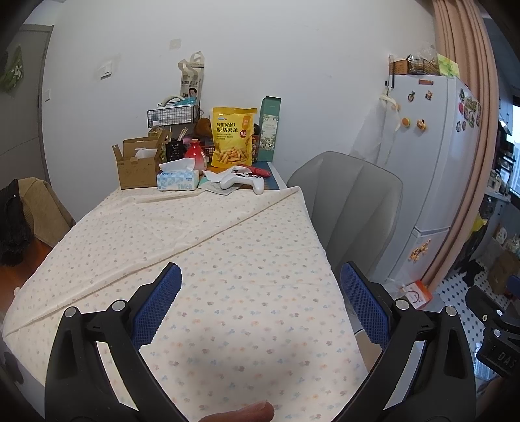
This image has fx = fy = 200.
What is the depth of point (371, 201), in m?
0.599
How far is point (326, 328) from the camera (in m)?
0.261
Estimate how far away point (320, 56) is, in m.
0.863
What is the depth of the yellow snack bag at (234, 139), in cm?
91.8
